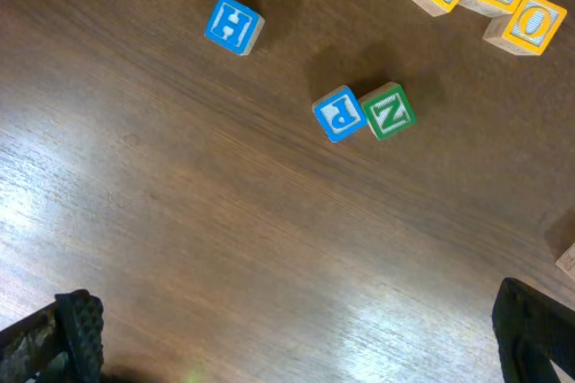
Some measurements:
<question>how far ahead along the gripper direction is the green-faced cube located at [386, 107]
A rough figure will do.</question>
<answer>19 cm</answer>
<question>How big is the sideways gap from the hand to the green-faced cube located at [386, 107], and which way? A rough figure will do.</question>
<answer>7 cm to the right</answer>
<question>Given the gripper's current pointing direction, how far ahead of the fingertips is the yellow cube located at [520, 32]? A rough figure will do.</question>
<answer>19 cm</answer>
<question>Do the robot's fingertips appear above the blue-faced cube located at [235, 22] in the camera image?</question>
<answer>no</answer>
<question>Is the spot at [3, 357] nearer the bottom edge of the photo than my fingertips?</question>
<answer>yes</answer>
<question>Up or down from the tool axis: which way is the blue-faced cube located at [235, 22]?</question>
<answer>up</answer>
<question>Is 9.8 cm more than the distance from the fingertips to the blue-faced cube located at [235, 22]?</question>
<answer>no</answer>
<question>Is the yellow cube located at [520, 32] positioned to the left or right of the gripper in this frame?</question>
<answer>right</answer>
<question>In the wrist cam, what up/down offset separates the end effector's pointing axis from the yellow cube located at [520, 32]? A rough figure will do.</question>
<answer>5 cm up</answer>
